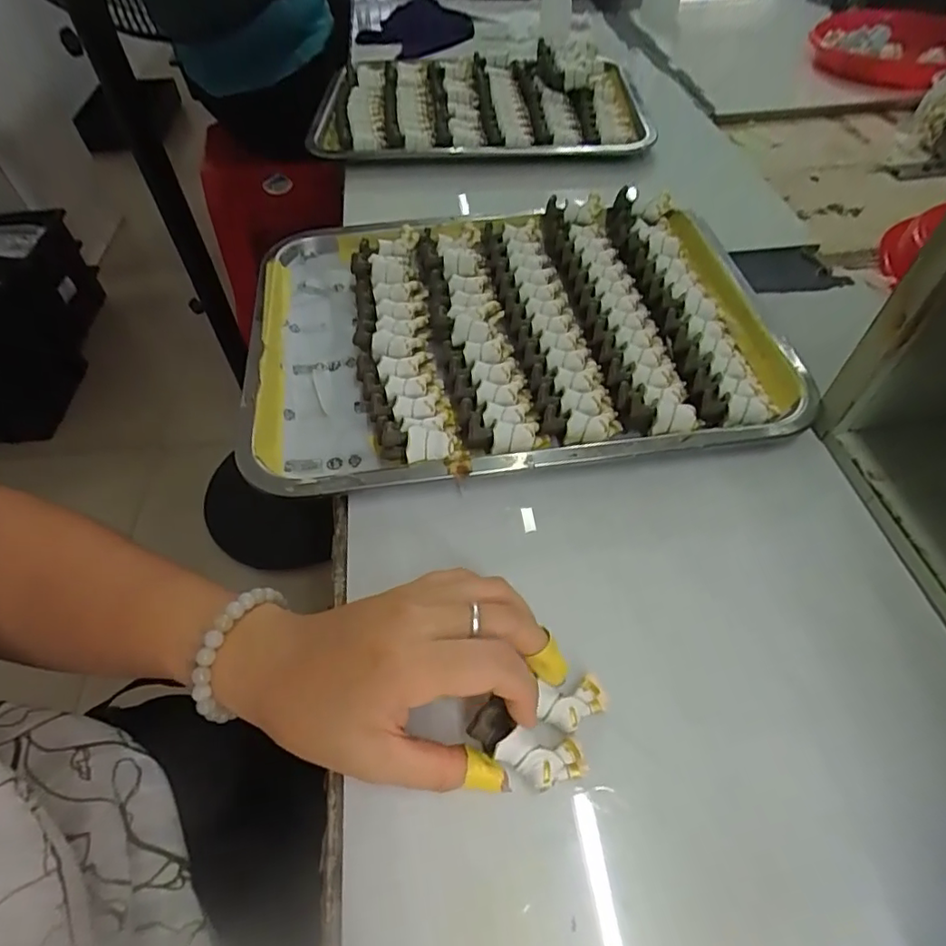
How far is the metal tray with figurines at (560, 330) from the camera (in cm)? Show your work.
Opposite edges: (237, 433), (803, 363)
Physical size ≈ 40.0 cm
Size in pixels = √((803 - 237)² + (433 - 363)²) = 570 px
Focal length ≈ 560 px
Distance from the camera = focal length × physical size / size in pixels = 560 × 40.0 / 570 = 39.3 cm
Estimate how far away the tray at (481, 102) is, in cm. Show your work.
Opposite edges: (306, 140), (655, 133)
Physical size ≈ 37.9 cm
Size in pixels = √((655 - 306)² + (140 - 133)²) = 349 px
Distance from the camera = focal length × physical size / size in pixels = 560 × 37.9 / 349 = 60.8 cm
